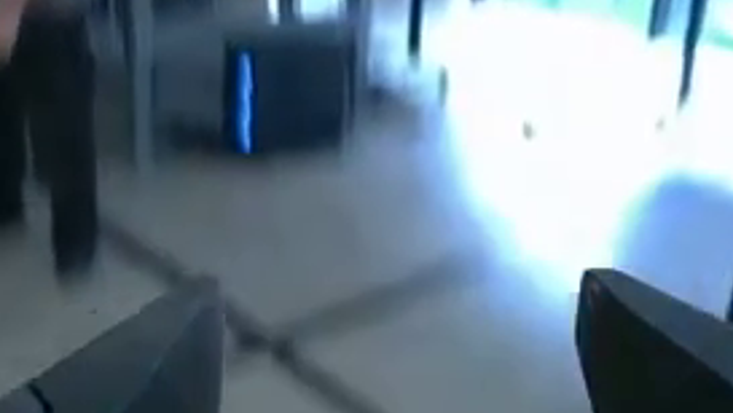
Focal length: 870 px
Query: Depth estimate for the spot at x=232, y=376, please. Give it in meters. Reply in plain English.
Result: The spot at x=232, y=376 appears at a camera distance of 2.003m.
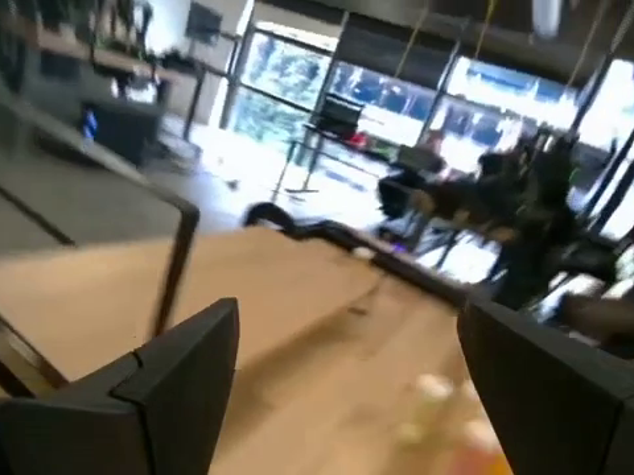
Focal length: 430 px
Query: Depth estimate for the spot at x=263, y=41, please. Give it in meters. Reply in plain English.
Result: The spot at x=263, y=41 appears at a camera distance of 3.424m.
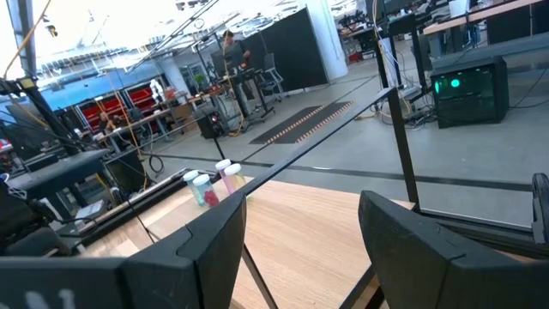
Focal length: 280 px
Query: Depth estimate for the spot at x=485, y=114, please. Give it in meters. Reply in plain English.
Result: The spot at x=485, y=114 appears at a camera distance of 2.149m.
